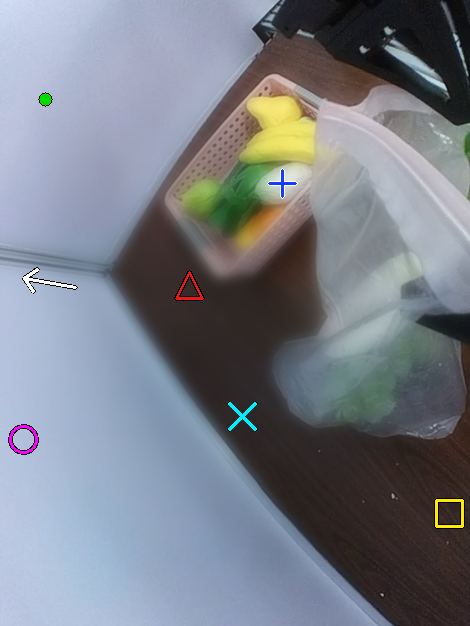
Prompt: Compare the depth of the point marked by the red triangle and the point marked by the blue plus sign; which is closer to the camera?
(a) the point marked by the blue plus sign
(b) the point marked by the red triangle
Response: (a) the point marked by the blue plus sign

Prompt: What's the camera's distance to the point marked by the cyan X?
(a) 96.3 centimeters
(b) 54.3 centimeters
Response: (b) 54.3 centimeters

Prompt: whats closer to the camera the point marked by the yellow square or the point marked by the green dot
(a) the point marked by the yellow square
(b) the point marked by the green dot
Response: (a) the point marked by the yellow square

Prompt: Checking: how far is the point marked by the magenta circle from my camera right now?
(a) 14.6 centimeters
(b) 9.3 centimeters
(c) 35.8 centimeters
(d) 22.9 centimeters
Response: (c) 35.8 centimeters

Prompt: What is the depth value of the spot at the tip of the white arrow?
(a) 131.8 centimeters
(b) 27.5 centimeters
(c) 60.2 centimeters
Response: (c) 60.2 centimeters

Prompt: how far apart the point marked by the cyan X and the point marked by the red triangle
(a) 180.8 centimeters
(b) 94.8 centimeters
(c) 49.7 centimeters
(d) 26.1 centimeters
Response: (d) 26.1 centimeters

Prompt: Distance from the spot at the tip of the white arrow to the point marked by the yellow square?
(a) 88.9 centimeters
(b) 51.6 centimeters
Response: (a) 88.9 centimeters

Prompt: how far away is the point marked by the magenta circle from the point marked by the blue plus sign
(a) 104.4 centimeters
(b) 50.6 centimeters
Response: (b) 50.6 centimeters

